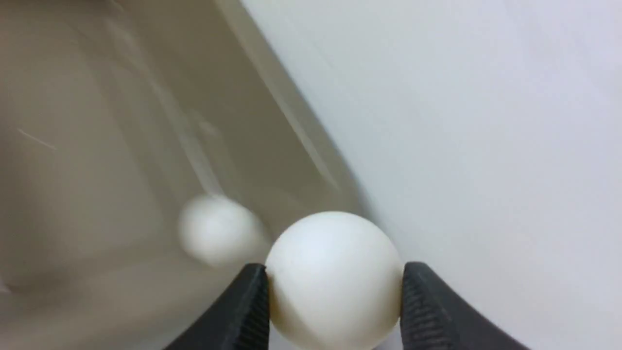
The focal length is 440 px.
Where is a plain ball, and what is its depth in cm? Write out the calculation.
Position in the image: (333, 263)
Endpoints: (269, 280), (401, 280)
Apparent span = 401 - 269 = 132 px
Actual span ≈ 3.4 cm
Distance = focal length * actual span / apparent span = 440 * 3.4 / 132 = 11.3 cm
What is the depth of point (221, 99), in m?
0.302
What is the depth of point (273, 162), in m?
0.280
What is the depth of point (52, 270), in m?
0.240
